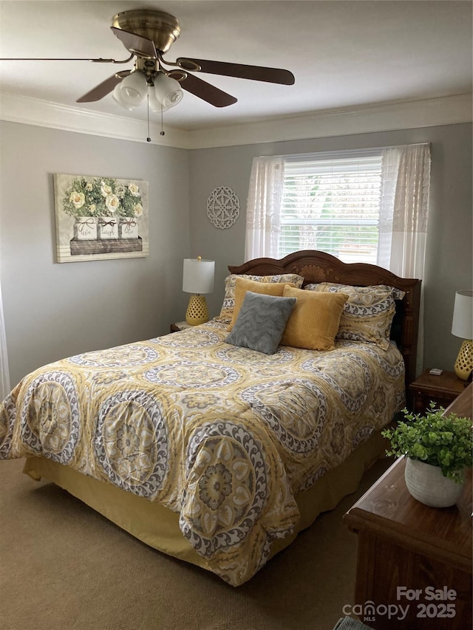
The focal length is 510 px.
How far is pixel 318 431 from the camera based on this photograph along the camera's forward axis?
2520 mm

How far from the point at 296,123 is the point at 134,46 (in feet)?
8.24

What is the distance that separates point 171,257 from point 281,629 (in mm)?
3639

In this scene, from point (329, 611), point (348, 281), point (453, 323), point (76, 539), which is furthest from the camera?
point (348, 281)

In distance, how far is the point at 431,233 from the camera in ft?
12.2

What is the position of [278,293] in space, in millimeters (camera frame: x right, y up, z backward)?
(309, 159, -3744)

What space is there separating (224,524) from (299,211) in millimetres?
2974

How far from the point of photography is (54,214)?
156 inches

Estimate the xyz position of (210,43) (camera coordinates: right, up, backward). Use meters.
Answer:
(-0.13, 1.35, -2.51)

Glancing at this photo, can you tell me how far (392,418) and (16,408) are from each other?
2.35 meters

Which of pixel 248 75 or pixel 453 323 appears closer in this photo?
pixel 248 75

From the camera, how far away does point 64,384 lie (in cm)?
272

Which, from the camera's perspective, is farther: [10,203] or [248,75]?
[10,203]

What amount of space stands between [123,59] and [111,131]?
156 cm

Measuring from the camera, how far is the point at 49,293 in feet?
13.1

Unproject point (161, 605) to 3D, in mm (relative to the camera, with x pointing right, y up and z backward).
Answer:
(-313, -1213, -2105)

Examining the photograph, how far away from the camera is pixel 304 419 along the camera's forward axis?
2.44 metres

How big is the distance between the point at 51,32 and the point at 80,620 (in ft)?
8.48

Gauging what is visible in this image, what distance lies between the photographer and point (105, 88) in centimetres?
247

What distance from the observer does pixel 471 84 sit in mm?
3203

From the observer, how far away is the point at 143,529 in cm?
247

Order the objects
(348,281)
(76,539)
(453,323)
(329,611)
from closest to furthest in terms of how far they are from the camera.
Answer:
(329,611)
(76,539)
(453,323)
(348,281)

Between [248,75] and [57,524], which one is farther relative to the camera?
[57,524]
